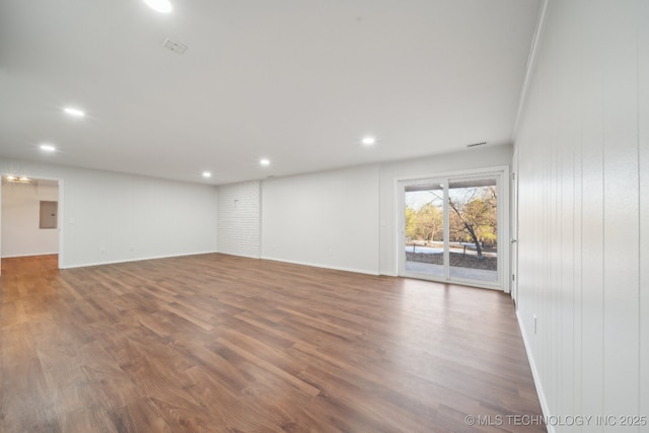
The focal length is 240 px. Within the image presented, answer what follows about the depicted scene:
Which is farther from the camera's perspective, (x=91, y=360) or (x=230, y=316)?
(x=230, y=316)

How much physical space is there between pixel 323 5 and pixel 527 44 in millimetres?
1534

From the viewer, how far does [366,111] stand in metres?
2.84

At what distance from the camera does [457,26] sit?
5.28 ft

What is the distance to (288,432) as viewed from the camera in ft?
4.45

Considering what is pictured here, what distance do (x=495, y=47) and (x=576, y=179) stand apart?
54.4 inches

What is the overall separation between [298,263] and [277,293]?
2725 mm

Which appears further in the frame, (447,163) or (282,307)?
(447,163)

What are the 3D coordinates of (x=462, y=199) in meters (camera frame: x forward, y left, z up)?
(4.56, -2.67, 0.33)

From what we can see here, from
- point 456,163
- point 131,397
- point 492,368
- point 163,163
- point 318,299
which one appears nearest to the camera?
point 131,397

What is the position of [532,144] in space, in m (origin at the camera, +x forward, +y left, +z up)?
(2.05, -1.81, 0.62)

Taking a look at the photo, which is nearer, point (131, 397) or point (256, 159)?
point (131, 397)

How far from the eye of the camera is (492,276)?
4508mm

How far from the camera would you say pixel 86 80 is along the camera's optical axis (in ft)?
7.30

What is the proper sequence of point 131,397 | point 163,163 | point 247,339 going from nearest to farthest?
1. point 131,397
2. point 247,339
3. point 163,163

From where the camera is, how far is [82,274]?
5.14 m

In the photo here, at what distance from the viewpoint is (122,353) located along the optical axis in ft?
6.97

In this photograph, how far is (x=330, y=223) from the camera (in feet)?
20.0

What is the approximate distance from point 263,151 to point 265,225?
11.2ft

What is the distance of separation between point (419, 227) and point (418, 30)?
3.95m

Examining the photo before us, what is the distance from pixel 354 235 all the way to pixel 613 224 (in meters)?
4.96

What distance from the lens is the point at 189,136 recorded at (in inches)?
147

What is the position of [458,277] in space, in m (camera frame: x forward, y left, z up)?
(4.57, -2.60, -1.18)
